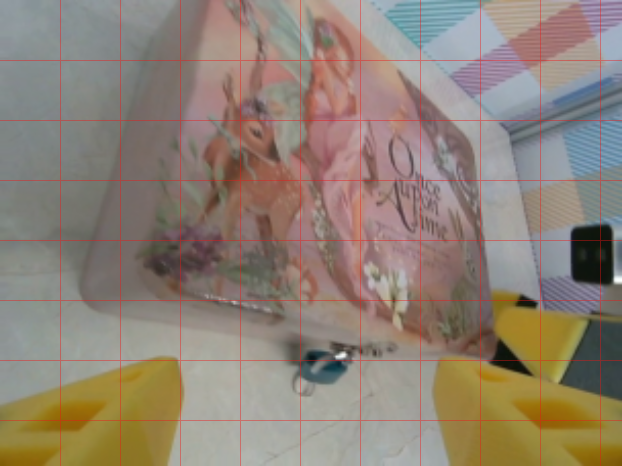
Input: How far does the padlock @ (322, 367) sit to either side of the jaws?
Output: Right 0.9 centimetres.
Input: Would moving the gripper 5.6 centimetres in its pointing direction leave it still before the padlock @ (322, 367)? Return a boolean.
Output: True
